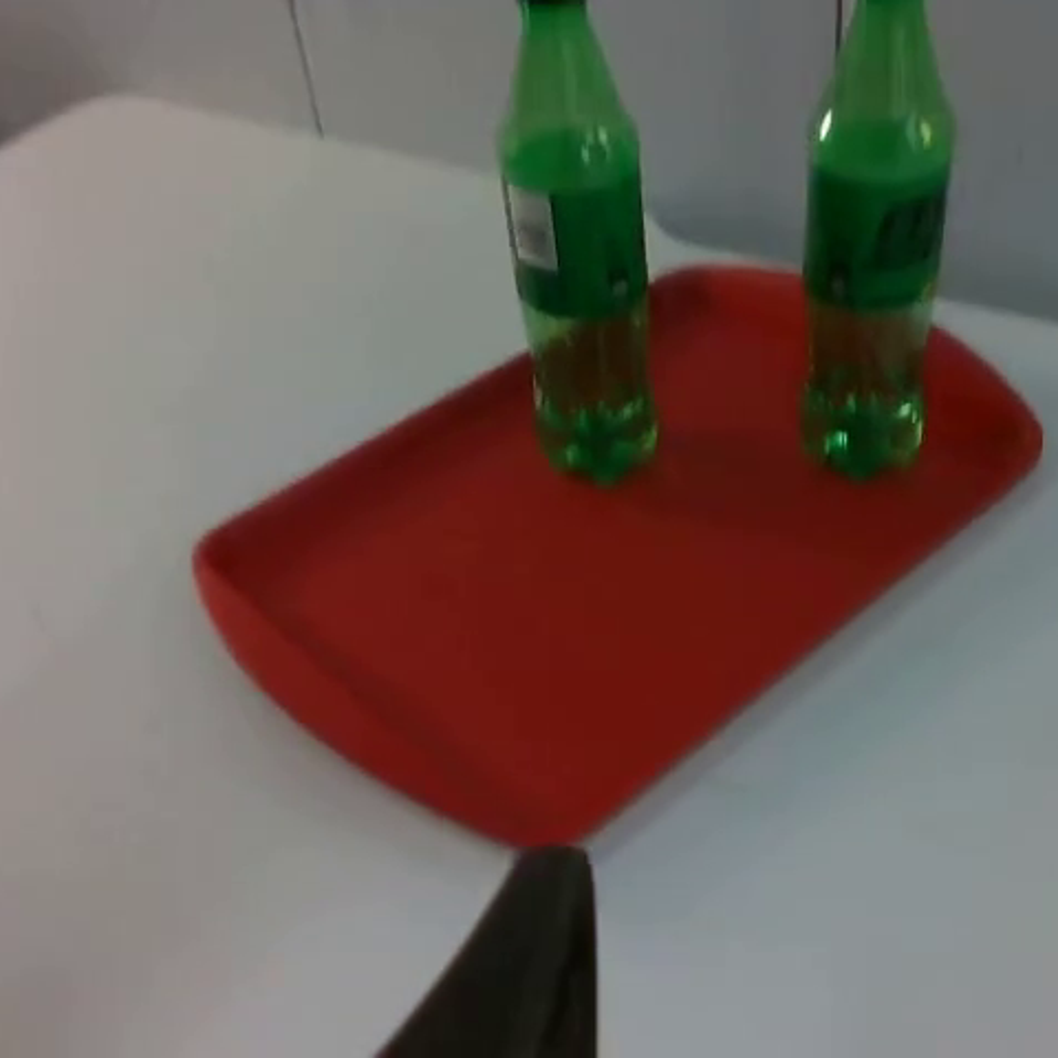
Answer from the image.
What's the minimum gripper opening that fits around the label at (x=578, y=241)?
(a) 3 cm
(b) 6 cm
(b) 6 cm
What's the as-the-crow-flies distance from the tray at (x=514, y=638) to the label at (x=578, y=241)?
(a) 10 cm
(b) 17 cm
(b) 17 cm
